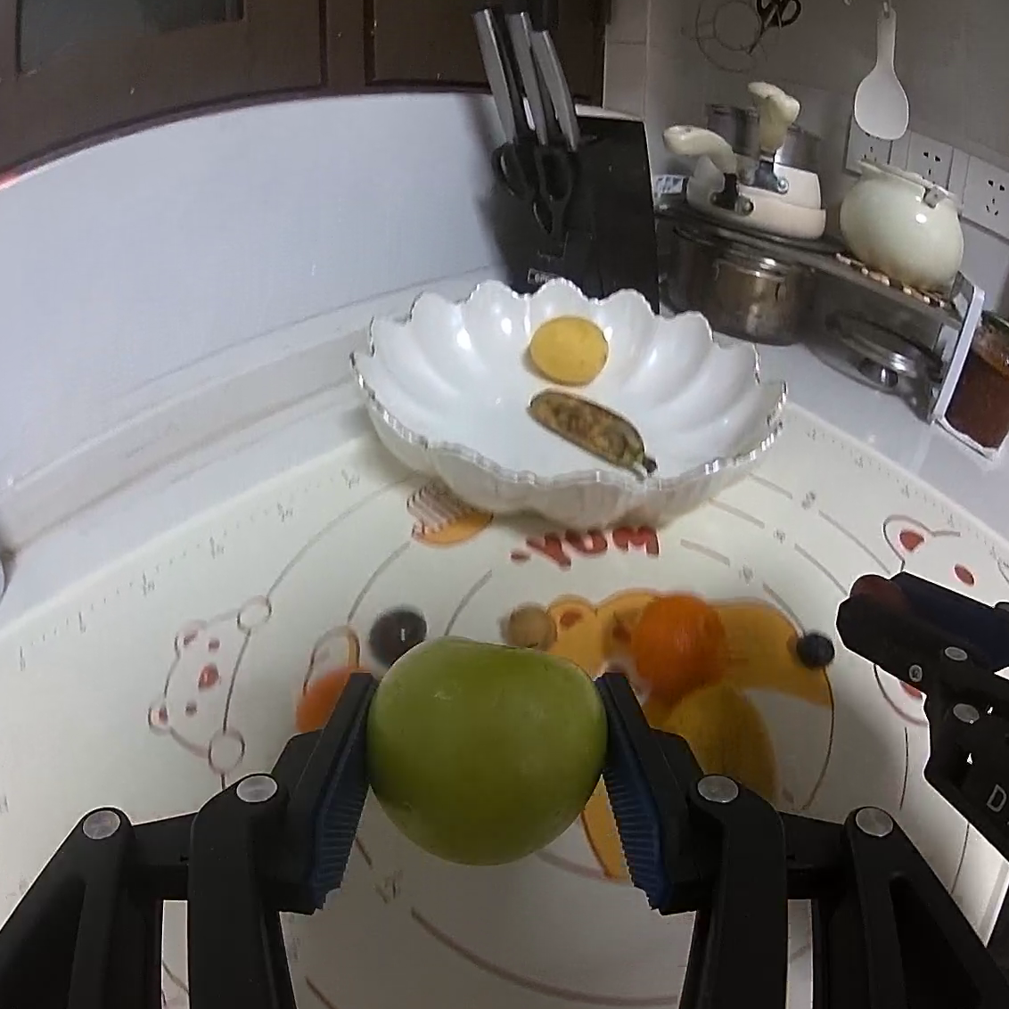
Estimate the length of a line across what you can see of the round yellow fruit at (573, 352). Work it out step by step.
Real size ≈ 6.1 cm
Endpoints: (531, 338), (606, 363)
Apparent size = √((606 − 531)² + (363 − 338)²) = 79 px
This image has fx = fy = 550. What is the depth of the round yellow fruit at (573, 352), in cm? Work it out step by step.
Depth = focal length × real size ÷ apparent size = 550 × 6.1 ÷ 79 = 42.5 cm
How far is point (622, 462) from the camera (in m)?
0.337
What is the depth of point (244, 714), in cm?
22.6
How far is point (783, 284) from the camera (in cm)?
49.8
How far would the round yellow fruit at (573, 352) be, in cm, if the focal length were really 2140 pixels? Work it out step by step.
Depth = focal length × real size ÷ apparent size = 2140 × 6.1 ÷ 79 = 165.2 cm
